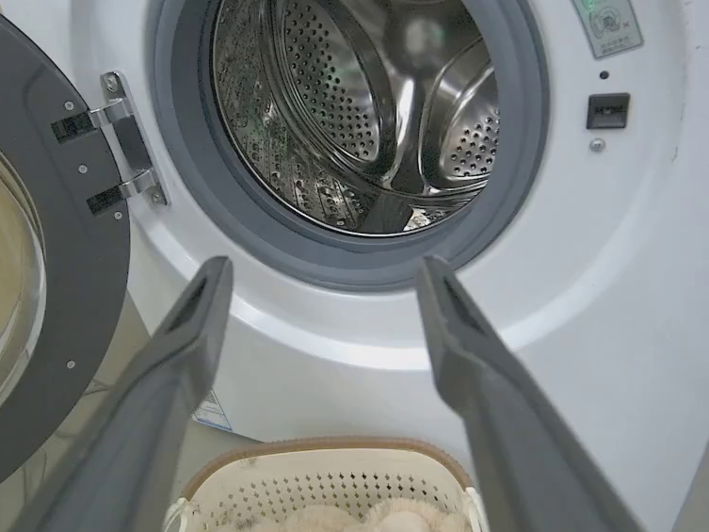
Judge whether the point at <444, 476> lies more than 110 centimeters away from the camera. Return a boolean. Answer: false
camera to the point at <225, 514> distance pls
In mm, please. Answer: 499
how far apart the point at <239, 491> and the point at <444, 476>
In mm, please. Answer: 225
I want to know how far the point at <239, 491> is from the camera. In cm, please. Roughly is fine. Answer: 51
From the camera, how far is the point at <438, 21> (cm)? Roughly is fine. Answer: 63
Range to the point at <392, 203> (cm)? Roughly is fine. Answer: 77
